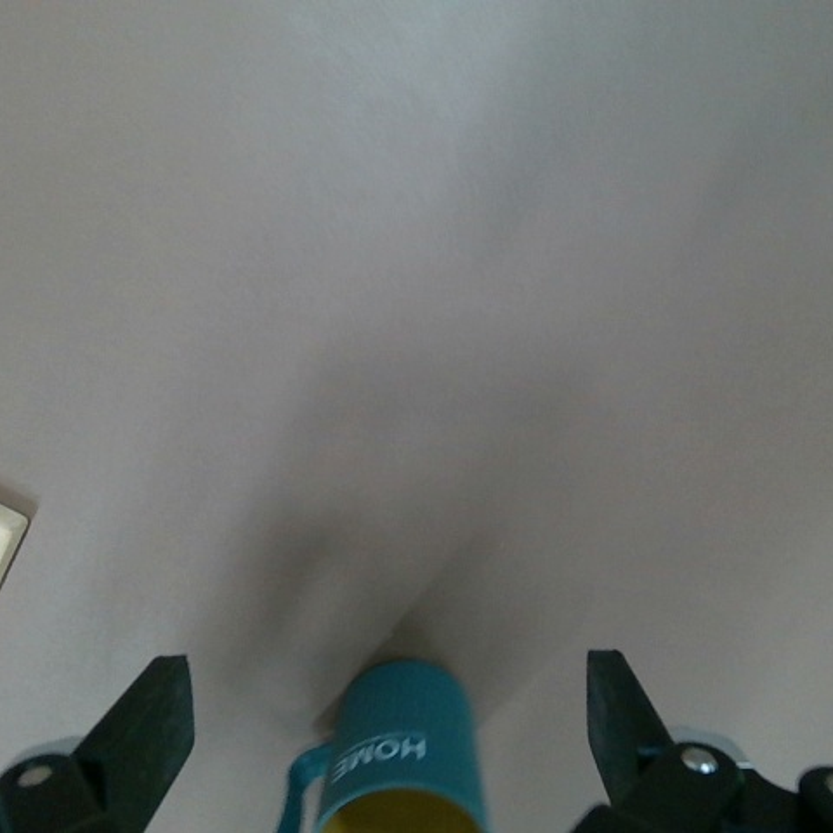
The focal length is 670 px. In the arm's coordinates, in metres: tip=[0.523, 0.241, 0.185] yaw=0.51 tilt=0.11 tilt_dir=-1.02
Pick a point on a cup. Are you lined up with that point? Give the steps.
Cup: pixel (398, 764)
Going straight down, the gripper lands at: (408, 456)
Offset right in the image ≈ -0.004 m
Offset up in the image ≈ -0.112 m
Image right, in the arm's axes = (cos(yaw), sin(yaw)) = (cos(0.51), sin(0.51)) = (0.873, 0.488)
Image up, in the arm's axes = (-sin(yaw), cos(yaw)) = (-0.488, 0.873)
Move = offset right × image right + offset up × image up = -0.004 × (0.873, 0.488) + (-0.112) × (-0.488, 0.873) = (0.051, -0.100) m
New position = tip + move = (0.523, 0.241) + (0.051, -0.100) = (0.574, 0.141) m
Distance to move = √(0.051² + (-0.100)²) = 0.112 m
Lined up (within 0.02 m)? 0.112 ≥ 0.02, so no
